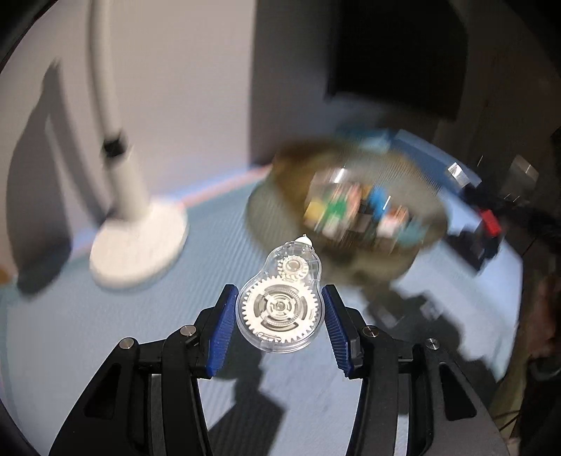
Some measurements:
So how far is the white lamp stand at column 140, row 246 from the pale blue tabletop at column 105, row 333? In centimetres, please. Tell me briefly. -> Straight line: 11.6 centimeters.
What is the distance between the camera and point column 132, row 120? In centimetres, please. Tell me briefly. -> Looks like 23.5 centimeters.
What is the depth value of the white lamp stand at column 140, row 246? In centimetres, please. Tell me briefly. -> Maybe 22.5 centimeters.
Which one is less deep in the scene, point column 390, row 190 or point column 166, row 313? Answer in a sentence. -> It's point column 166, row 313.
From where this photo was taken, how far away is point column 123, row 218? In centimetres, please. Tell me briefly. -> Close to 26.0 centimeters.
